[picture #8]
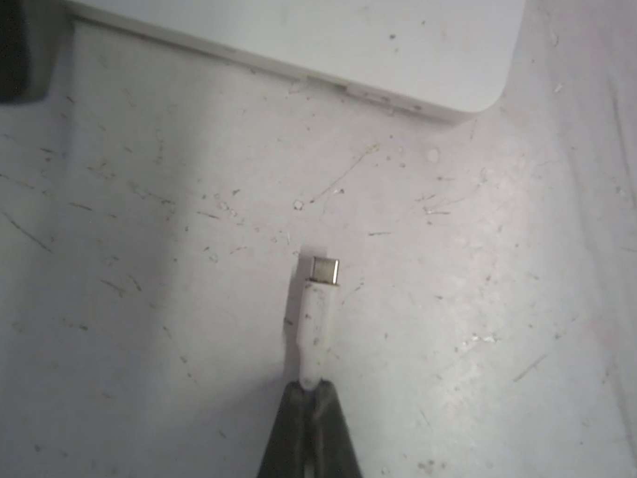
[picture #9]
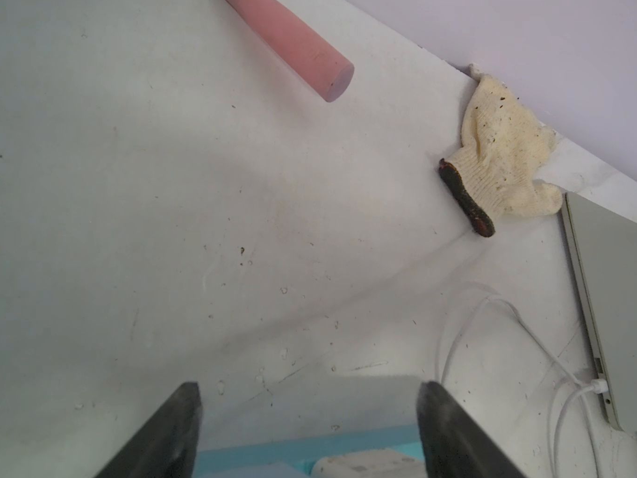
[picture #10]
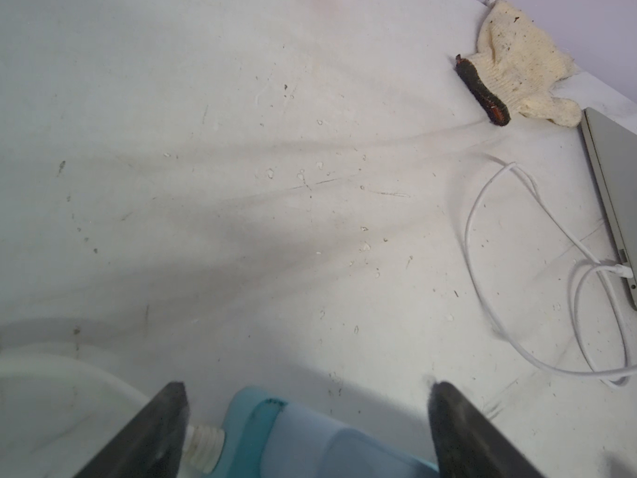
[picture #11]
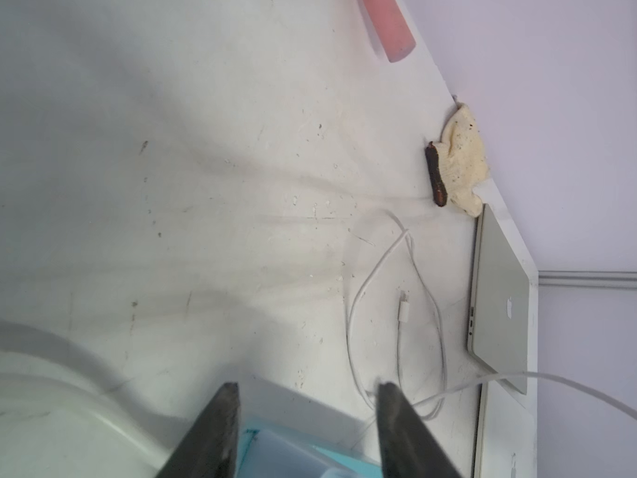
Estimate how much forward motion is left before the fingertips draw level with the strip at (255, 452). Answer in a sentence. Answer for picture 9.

Looking down the gripper's axis, the fingertips are behind the strip at (255, 452) by 23 millimeters.

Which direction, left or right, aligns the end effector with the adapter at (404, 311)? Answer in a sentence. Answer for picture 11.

To center on the adapter at (404, 311), the arm must translate right.

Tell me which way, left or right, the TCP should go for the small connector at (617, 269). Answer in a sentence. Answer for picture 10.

To reach the small connector at (617, 269), the hand has to go right.

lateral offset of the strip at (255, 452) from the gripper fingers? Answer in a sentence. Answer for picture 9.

Measured sideways from the fingers, the position of the strip at (255, 452) is 27 millimeters to the left.

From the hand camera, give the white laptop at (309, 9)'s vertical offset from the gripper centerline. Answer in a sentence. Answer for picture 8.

The gripper's vertical error to the white laptop at (309, 9), expressed in its own frame, is 99 millimeters up.

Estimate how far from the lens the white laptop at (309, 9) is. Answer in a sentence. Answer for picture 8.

The white laptop at (309, 9) sits 96 millimeters from the camera.

